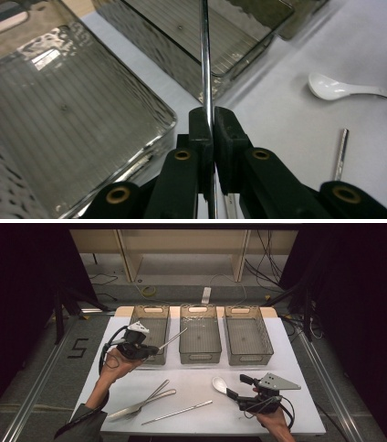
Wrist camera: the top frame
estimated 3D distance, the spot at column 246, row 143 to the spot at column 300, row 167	20.7 centimetres
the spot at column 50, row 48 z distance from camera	28.4 centimetres
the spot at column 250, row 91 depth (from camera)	28.2 centimetres
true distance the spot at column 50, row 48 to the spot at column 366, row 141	45.8 centimetres
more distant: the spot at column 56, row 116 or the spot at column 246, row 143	the spot at column 56, row 116
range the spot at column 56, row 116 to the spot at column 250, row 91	25.7 centimetres
